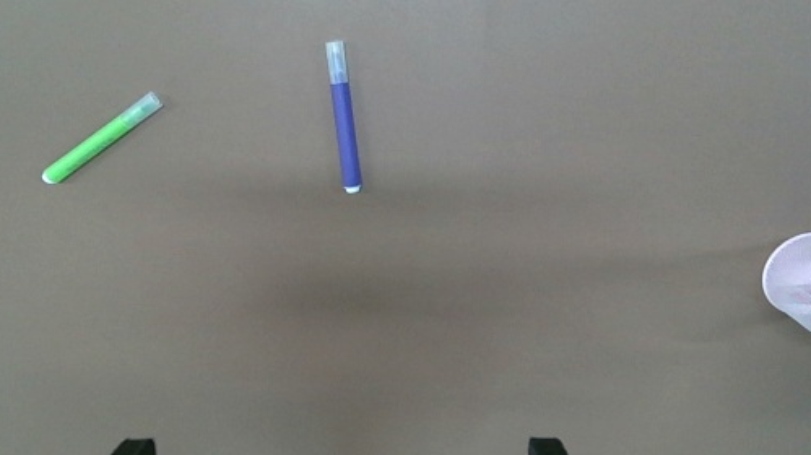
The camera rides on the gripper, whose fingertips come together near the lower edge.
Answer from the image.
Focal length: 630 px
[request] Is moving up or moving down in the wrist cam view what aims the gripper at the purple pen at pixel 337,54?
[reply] up
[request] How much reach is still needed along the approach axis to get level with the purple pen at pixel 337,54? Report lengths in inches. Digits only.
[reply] 15.1
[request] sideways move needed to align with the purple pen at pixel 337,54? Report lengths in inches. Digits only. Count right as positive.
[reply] -1.2
